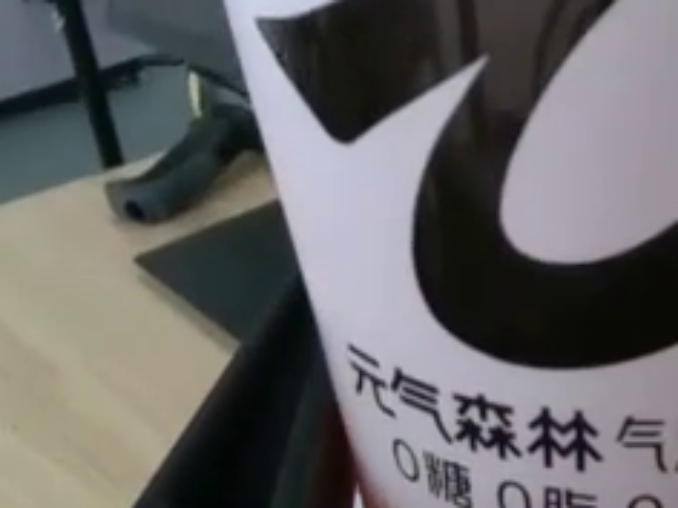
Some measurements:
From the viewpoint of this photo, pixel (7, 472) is 34.9 centimeters away.
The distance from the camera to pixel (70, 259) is 49.8 centimeters.
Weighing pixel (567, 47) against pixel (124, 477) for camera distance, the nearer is pixel (567, 47).
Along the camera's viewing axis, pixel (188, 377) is 38.6 centimeters out.
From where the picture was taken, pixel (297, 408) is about 9.2 centimeters away.
